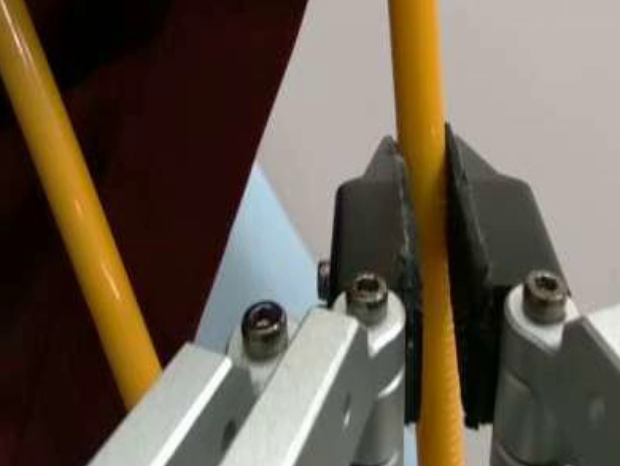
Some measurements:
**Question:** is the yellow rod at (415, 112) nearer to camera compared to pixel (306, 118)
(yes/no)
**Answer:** yes

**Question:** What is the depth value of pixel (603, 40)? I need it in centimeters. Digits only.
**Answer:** 57.3

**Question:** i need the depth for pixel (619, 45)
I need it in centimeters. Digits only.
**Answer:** 56.9

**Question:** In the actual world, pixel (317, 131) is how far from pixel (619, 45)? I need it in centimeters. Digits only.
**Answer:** 37.7

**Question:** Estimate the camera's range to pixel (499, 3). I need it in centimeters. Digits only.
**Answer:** 60.2

